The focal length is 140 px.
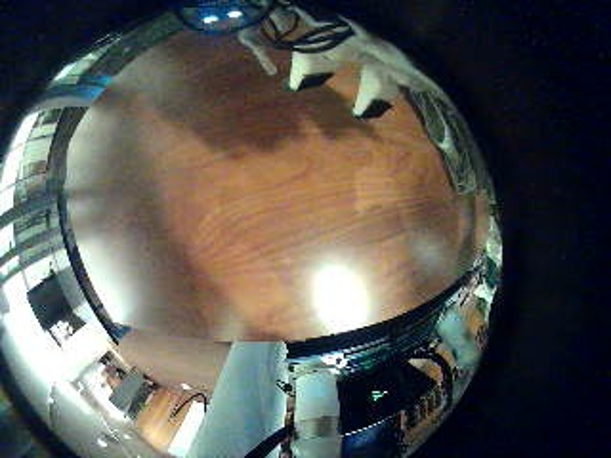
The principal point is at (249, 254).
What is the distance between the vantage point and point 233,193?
0.12m

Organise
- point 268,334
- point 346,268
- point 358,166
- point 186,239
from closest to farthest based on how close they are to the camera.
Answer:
point 358,166 → point 346,268 → point 186,239 → point 268,334

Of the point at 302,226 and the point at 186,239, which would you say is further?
the point at 186,239

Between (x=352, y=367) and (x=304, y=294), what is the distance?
1.029 feet

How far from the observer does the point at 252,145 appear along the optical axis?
4.13 inches

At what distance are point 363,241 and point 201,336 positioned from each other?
9.92 inches

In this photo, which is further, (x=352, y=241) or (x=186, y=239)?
(x=186, y=239)

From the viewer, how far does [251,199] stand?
0.399 ft

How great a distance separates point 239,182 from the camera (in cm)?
11.8

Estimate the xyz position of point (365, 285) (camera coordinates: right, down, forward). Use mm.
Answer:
(125, 34, 124)

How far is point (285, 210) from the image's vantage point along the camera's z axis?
11.9 centimetres

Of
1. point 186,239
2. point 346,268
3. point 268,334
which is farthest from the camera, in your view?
point 268,334

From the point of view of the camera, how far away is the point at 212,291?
0.540 feet

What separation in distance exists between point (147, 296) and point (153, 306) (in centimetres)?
1.9

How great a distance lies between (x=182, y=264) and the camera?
161 mm

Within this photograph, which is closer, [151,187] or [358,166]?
[358,166]

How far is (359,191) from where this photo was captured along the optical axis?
0.323ft

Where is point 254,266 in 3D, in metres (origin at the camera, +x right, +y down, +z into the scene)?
(0.006, 0.012, 0.142)

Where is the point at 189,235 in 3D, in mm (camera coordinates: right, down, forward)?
(-63, -20, 146)

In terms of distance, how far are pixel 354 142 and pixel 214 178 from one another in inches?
5.18

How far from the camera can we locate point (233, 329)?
0.18 metres

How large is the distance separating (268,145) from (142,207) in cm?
15.9

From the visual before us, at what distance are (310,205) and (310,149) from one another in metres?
0.05
